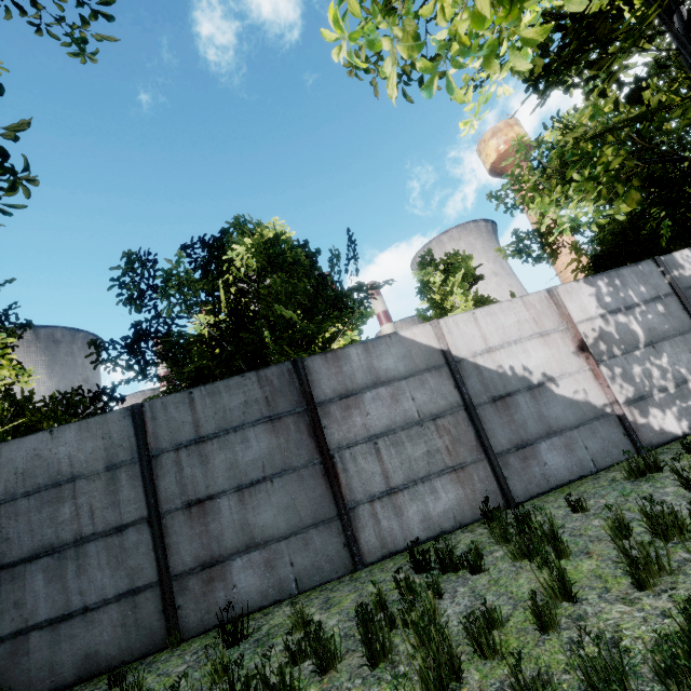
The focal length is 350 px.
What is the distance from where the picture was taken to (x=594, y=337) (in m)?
7.39

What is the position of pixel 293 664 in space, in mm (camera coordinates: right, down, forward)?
(-536, 3263, 3533)

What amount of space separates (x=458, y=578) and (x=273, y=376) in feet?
13.6

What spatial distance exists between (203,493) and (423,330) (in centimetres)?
503

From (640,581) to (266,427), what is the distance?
5.09 meters

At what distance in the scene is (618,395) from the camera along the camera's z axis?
702 cm

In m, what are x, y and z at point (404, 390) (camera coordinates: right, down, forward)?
(1.14, 0.87, 6.68)

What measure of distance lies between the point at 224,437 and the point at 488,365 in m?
5.25

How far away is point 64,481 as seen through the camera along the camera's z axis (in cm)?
560

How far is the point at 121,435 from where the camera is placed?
19.3ft

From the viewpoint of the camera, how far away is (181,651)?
4.86 m

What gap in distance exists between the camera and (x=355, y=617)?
149 inches

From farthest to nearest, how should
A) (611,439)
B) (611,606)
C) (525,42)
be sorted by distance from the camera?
(611,439)
(611,606)
(525,42)

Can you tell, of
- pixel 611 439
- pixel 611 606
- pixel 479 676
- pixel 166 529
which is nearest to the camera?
pixel 479 676

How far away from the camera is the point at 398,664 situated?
3035 mm

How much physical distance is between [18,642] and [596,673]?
7249 millimetres

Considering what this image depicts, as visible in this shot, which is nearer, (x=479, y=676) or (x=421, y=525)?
(x=479, y=676)

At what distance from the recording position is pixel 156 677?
4348 mm

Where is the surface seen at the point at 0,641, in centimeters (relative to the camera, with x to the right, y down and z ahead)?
(-496, 426, 496)

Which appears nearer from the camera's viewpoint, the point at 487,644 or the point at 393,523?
the point at 487,644

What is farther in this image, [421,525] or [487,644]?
[421,525]

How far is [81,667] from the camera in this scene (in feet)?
16.3

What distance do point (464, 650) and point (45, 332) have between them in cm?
9146
